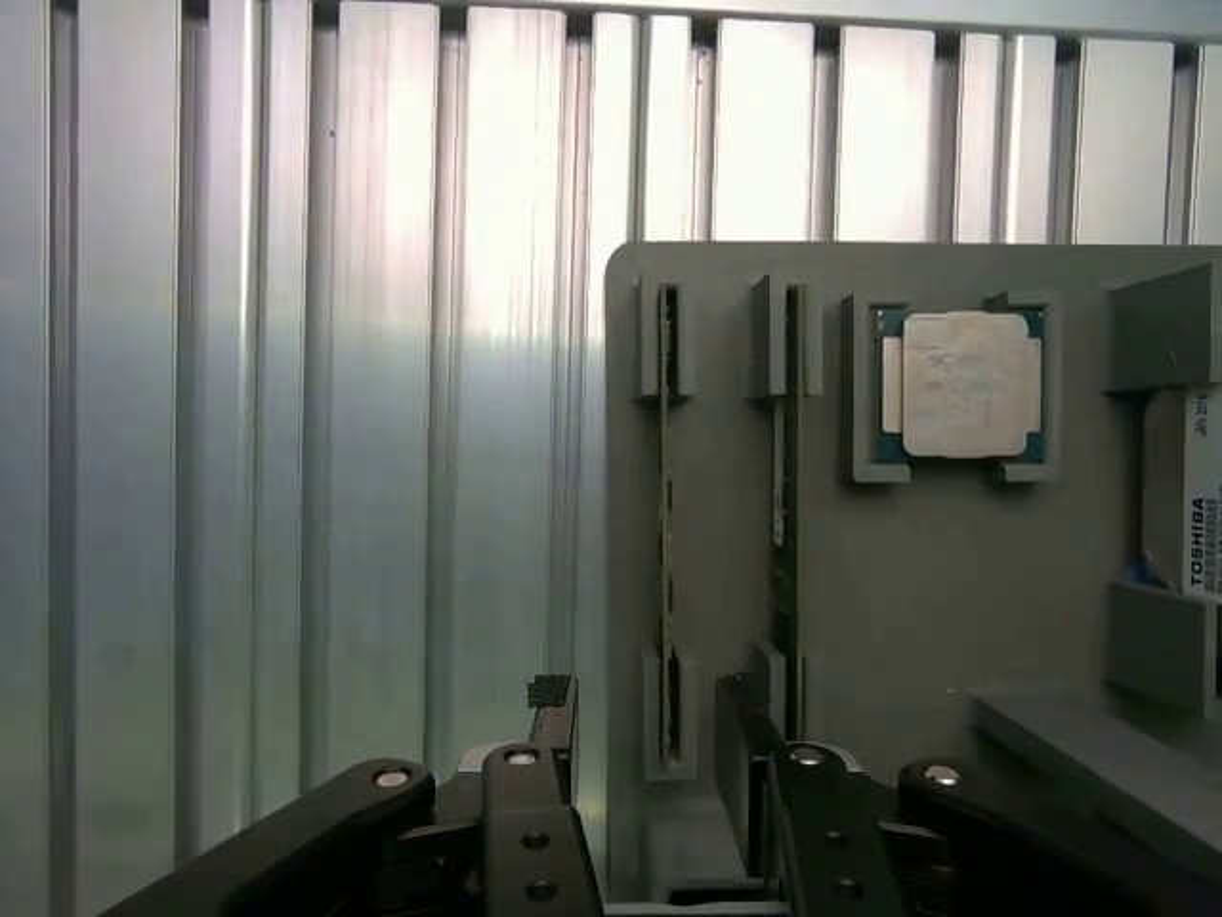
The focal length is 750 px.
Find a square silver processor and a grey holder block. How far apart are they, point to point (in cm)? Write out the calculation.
Square silver processor: pixel (969, 373), depth ≈ 22.3 cm
Grey holder block: pixel (1159, 629), depth ≈ 21.9 cm
Offset across the image ≈ 9.4 cm
Depth offset = 22.3 - 21.9 = 0.4 cm
Total distance = sqrt(offset across the image^2 + depth offset^2) = sqrt(9.4^2 + 0.4^2) = 9.4 cm
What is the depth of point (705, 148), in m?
0.241
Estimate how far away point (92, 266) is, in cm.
23.4
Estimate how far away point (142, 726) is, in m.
0.238
